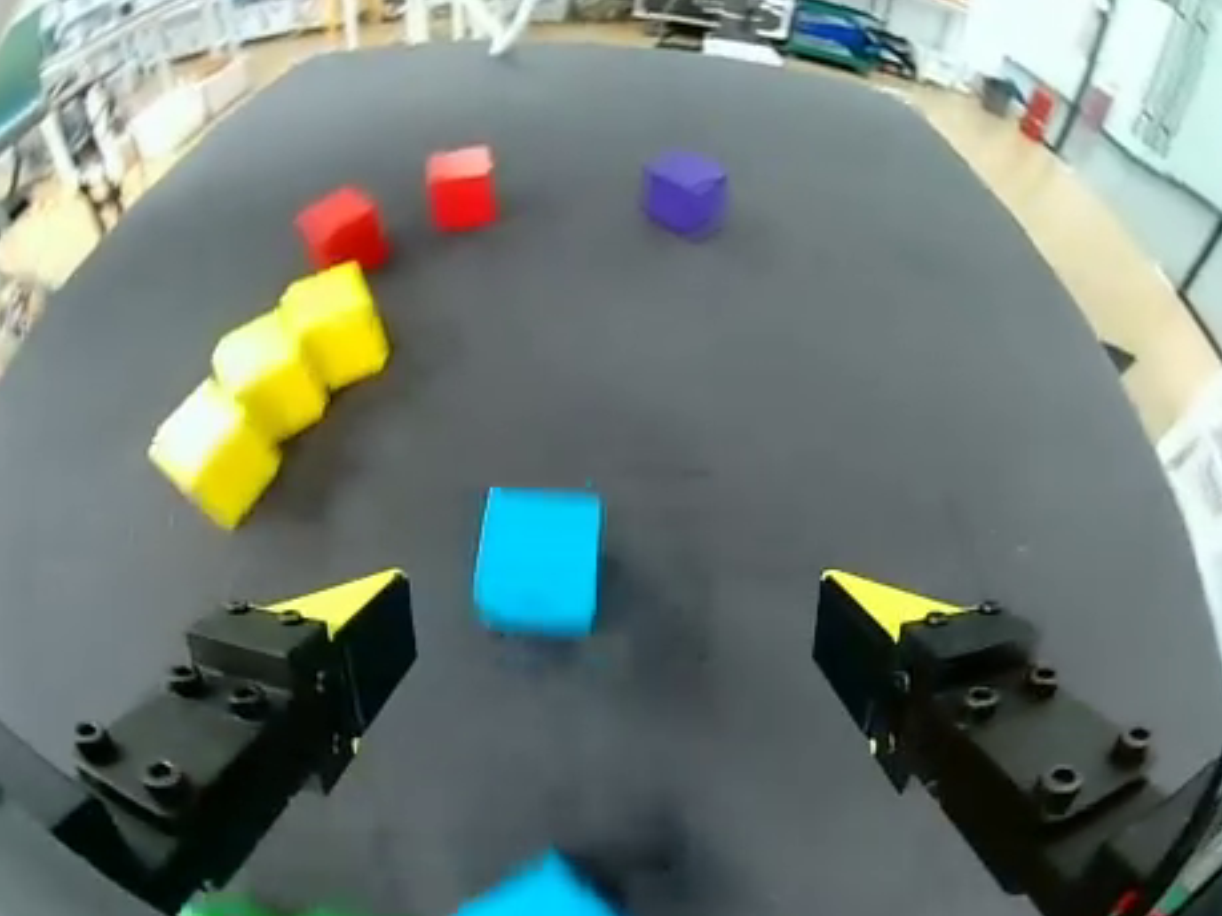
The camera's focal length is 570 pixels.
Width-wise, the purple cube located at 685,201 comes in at 41mm.
